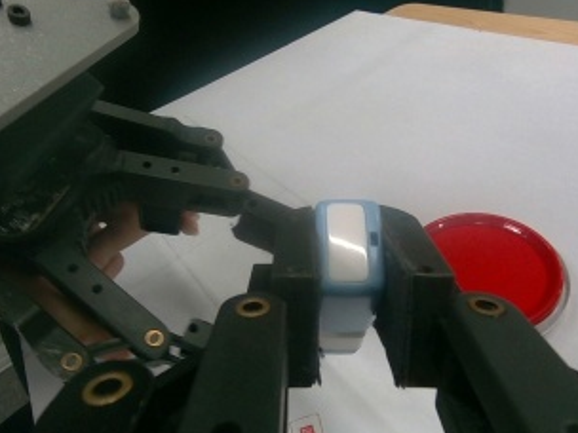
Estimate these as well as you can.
Operator: quick q: the small white-and-blue stamp at (348,261) under 4.5 centimetres from the cam?
Robot: No
Operator: What's the range from the camera to point (124,183)? No need to be exact. Say it as you would aloud.
Robot: Fifteen centimetres
Operator: point (542,135) further than 20 centimetres from cam
Robot: Yes
Operator: Is point (470,276) located more distant from the camera compared to point (25,42)?
Robot: Yes
Operator: Distance of point (137,80) relative to the small white-and-blue stamp at (348,261)? No need to be exact. Say it as you would aloud.
Robot: Fifty-one centimetres
Operator: Is point (263,158) farther from the camera than point (137,80), or is it the other way around?
Robot: Point (137,80)
